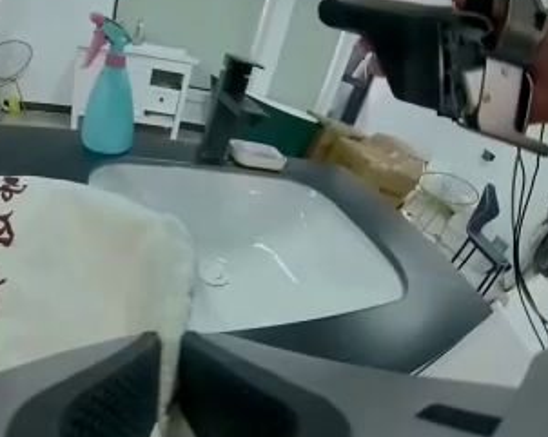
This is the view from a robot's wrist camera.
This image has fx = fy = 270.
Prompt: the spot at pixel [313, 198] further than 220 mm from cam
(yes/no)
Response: yes

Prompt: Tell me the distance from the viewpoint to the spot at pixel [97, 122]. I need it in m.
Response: Depth: 0.315 m.

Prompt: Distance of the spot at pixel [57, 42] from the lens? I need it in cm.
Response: The spot at pixel [57, 42] sits about 162.7 cm away.

